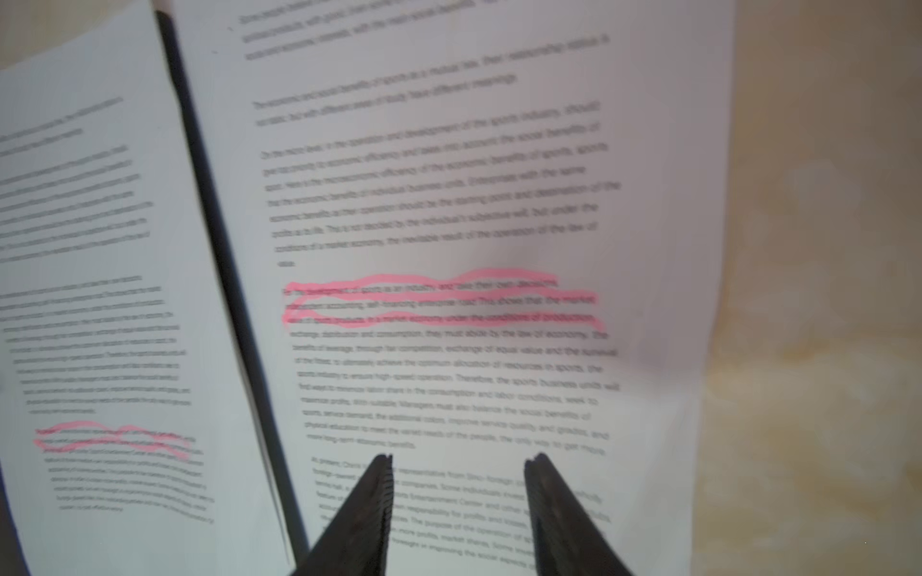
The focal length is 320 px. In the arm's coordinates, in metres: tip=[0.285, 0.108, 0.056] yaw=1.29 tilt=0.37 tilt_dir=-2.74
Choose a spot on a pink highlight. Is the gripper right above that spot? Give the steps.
Pink highlight: pixel (113, 438)
Spot straight below the gripper: (480, 392)
Error right in the picture ≈ -0.225 m
Error up in the picture ≈ -0.052 m
Picture right, in the arm's axes = (cos(yaw), sin(yaw)) = (cos(1.29), sin(1.29)) = (0.277, 0.961)
Picture up, in the arm's axes = (-sin(yaw), cos(yaw)) = (-0.961, 0.277)
Move = error right × picture right + error up × picture up = -0.225 × (0.277, 0.961) + (-0.052) × (-0.961, 0.277) = (-0.012, -0.231) m
Goal = tip + move = (0.285, 0.108) + (-0.012, -0.231) = (0.273, -0.123) m
Length of the move = √((-0.012)² + (-0.231)²) = 0.231 m
Lined up (within 0.02 m)? 0.231 ≥ 0.02, so no
